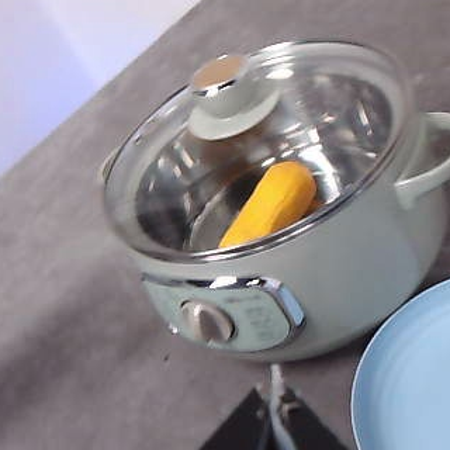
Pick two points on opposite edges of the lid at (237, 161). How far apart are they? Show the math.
Actual size: about 23.2 cm
Edge pixels: (129, 245), (379, 53)
Size in the image = sqrt((379 - 129)^2 + (245 - 53)^2) = 315 px
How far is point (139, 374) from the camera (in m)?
0.54
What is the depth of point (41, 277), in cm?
68.7
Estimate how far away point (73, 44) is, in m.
1.54
